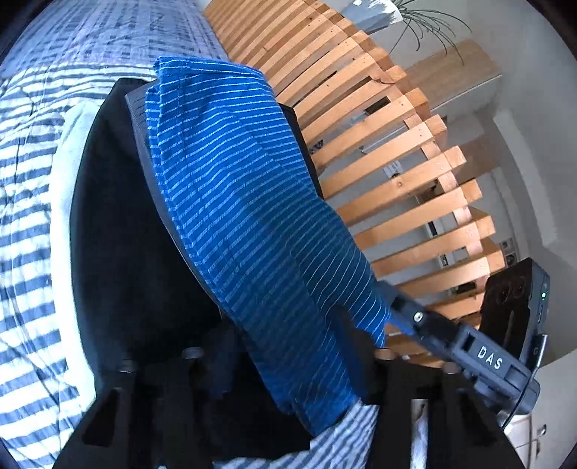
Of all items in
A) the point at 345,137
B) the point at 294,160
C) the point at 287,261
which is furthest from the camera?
the point at 345,137

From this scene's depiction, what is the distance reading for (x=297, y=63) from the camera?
36.7cm

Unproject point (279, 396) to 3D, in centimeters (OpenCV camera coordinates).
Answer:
(-0.4, 7.9, 9.2)

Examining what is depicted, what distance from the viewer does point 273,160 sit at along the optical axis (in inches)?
5.55

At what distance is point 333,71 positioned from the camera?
0.331m

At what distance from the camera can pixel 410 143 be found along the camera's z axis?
28.7 cm

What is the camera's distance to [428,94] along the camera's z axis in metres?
2.001

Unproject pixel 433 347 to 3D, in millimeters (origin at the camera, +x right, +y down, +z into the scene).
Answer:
(118, 89, 141)

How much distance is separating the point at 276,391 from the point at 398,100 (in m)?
0.382

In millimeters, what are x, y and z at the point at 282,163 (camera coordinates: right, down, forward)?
(-4, -46, 146)

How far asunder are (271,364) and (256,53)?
0.596 meters

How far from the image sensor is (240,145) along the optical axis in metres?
0.122

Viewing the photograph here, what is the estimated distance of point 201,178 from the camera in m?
0.099

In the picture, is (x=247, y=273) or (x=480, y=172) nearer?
(x=247, y=273)

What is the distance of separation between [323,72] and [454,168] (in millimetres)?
277

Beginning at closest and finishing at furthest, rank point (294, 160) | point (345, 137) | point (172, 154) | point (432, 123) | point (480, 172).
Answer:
point (172, 154) → point (294, 160) → point (432, 123) → point (345, 137) → point (480, 172)

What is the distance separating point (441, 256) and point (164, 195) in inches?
14.21

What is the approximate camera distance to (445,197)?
271 mm

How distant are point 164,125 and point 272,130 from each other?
3.08 inches

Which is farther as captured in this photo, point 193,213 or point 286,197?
point 286,197

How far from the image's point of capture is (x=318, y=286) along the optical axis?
132 millimetres

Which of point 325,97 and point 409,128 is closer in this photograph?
point 409,128

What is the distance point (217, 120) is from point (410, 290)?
0.355 meters
